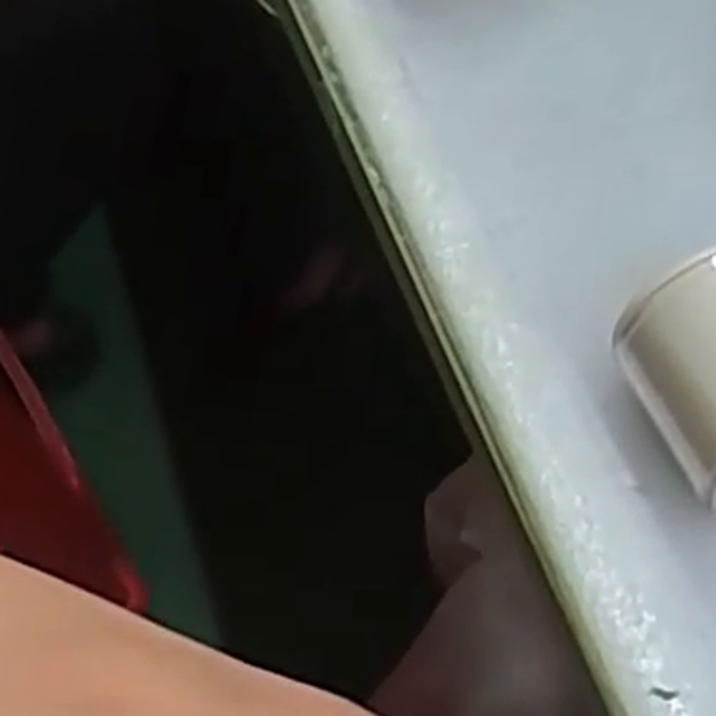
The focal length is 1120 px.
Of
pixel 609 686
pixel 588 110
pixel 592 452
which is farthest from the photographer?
pixel 588 110

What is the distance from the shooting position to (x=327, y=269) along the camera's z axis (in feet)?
4.18

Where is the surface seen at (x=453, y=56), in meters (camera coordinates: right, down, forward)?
(0.037, -0.114, 0.422)

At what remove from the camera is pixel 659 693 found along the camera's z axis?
0.942ft

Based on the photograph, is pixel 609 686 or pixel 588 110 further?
pixel 588 110

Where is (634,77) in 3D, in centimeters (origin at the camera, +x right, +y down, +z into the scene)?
(10.5, -10.6, 42.1)

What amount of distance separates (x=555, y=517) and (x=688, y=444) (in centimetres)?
4.7

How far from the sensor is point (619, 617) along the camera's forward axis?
0.30 metres

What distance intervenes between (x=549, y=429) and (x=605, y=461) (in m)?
0.02

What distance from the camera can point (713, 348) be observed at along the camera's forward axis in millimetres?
288

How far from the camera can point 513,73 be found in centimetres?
42.0

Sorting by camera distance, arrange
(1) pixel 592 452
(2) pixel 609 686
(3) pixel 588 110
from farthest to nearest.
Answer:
(3) pixel 588 110
(1) pixel 592 452
(2) pixel 609 686

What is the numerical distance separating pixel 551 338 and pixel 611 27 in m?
0.16

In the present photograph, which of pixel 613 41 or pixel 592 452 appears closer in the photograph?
pixel 592 452

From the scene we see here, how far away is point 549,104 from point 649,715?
0.733 feet

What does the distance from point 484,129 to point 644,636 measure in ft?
0.62

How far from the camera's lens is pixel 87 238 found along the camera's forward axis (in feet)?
4.29

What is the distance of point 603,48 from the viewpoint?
0.43 meters

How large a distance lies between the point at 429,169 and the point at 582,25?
104mm

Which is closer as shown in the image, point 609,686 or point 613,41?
point 609,686

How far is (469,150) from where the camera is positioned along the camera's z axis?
0.39 m

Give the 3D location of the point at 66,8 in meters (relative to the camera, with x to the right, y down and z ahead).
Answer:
(-0.282, -0.339, 1.089)

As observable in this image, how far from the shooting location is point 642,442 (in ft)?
1.08
